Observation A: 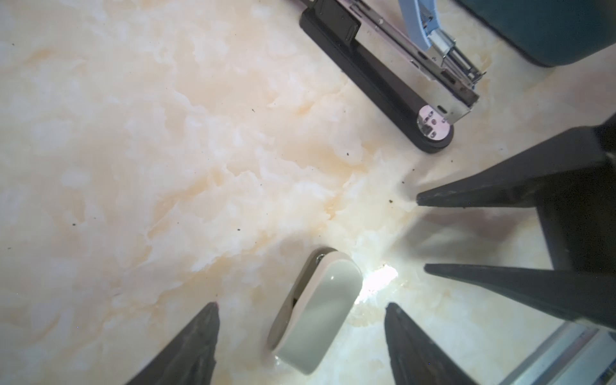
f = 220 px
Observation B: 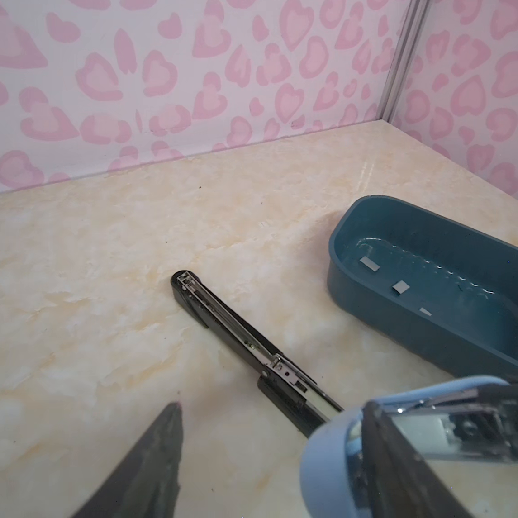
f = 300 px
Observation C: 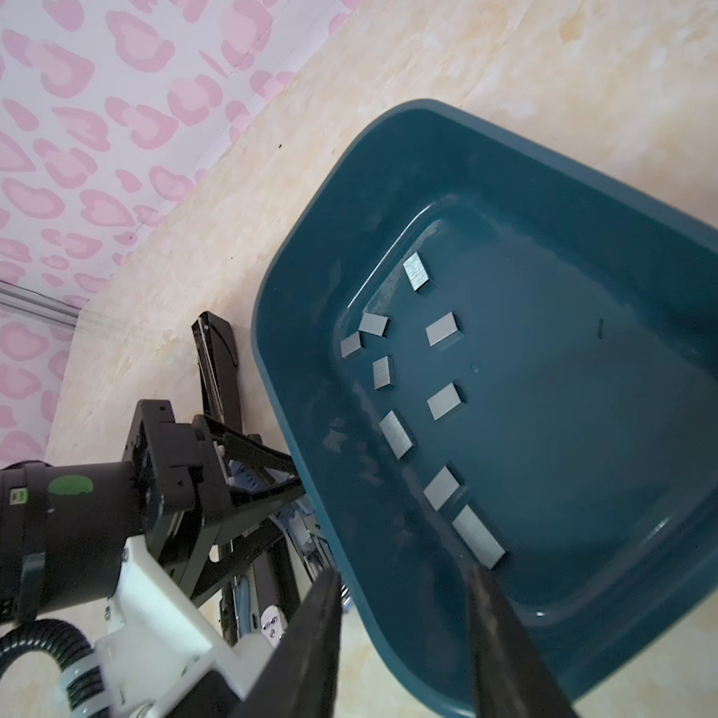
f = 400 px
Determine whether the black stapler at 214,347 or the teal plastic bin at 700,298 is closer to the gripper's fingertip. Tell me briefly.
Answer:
The teal plastic bin, it's closer.
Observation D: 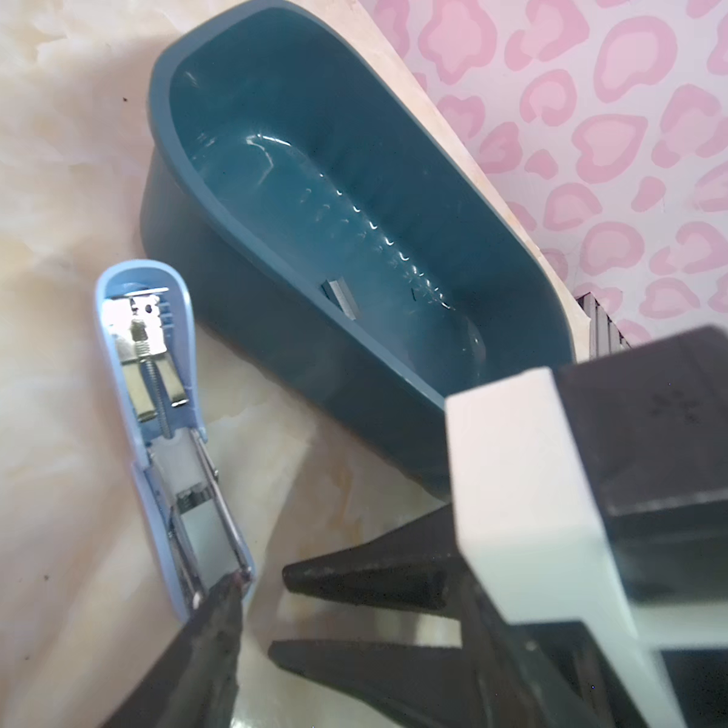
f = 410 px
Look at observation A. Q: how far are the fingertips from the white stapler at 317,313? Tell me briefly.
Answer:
Distance is 0.018 meters.
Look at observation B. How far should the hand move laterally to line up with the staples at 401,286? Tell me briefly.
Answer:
Roughly 0.168 meters to the right.
